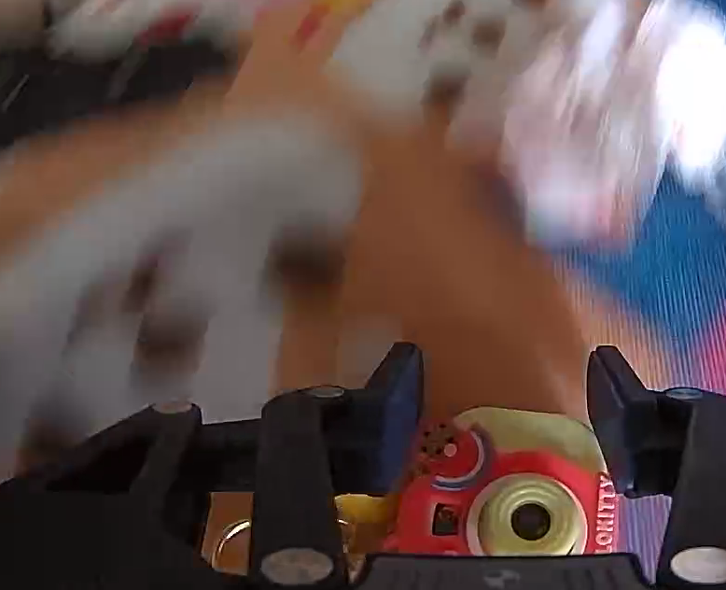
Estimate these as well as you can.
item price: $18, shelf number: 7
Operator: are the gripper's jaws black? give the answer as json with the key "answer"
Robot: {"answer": "yes"}
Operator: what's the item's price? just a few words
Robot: $18
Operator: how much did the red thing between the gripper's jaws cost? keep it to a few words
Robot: can't tell from the photo
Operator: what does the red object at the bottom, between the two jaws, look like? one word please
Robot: camera
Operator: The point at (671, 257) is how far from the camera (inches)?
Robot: Roughly 7.2 inches.
